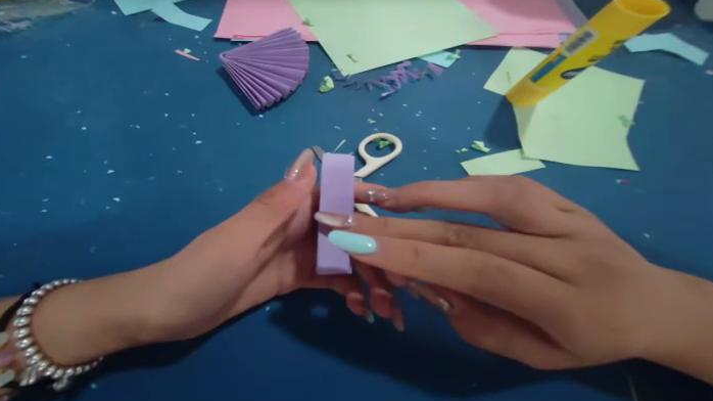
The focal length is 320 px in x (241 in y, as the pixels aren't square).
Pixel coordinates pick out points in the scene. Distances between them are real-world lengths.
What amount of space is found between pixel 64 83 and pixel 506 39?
0.375 m

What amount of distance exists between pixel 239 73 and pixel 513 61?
9.00 inches

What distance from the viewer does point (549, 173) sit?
23.7 centimetres

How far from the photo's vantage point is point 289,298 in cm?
18.9

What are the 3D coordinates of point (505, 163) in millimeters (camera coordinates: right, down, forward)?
(100, -36, 234)

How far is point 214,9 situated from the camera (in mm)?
249

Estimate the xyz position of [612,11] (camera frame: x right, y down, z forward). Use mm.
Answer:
(129, -127, 161)

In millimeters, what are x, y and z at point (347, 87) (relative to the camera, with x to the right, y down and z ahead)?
(-7, -119, 239)

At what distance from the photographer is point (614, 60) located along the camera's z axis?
0.284 meters

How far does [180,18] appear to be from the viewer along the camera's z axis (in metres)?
0.238

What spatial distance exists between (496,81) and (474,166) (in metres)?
0.105

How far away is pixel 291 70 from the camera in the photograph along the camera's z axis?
22.3 centimetres

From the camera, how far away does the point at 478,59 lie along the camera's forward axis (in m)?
0.263

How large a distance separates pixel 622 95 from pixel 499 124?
109mm

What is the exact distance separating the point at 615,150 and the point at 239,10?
0.339 m

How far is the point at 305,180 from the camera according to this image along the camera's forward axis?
128 mm

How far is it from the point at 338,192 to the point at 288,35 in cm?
19.6

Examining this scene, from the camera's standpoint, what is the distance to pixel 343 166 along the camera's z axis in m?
0.147
